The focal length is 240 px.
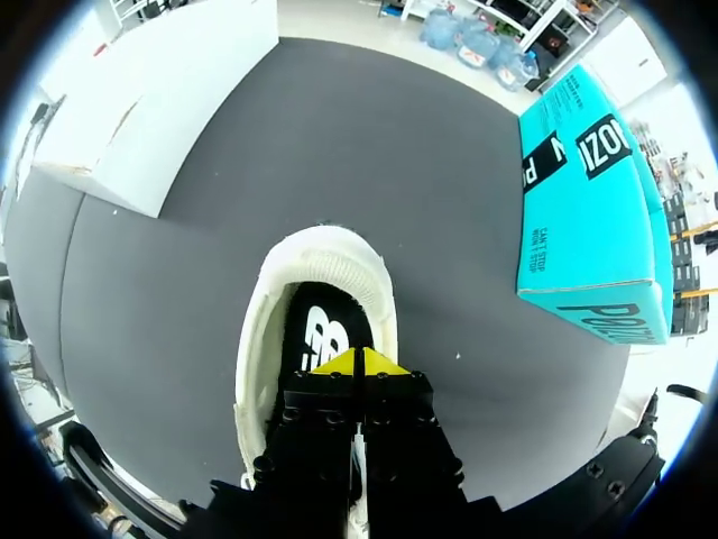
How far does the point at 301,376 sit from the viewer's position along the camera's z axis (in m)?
0.080

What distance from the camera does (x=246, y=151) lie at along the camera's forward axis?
0.612 feet

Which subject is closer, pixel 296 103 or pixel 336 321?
pixel 336 321

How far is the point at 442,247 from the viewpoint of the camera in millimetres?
203

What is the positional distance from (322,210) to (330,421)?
159 millimetres

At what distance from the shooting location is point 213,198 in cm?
17.7

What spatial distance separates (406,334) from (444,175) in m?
0.155

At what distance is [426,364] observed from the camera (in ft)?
0.614

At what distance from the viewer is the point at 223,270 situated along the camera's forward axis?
17.1 centimetres

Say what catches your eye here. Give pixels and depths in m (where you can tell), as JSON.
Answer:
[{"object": "black insole", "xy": [318, 334]}, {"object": "white shoe", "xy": [323, 254], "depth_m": 0.103}, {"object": "teal box", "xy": [583, 213]}]

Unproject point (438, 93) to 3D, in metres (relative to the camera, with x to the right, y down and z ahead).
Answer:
(0.098, -0.218, 0.234)

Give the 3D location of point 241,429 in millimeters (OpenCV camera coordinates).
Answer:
(-68, 93, 98)

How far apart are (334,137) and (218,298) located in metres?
0.177

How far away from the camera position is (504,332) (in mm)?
204

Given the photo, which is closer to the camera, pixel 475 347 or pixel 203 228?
pixel 203 228

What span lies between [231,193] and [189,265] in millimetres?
73

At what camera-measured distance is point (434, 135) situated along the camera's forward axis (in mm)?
221

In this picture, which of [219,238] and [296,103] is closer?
[219,238]
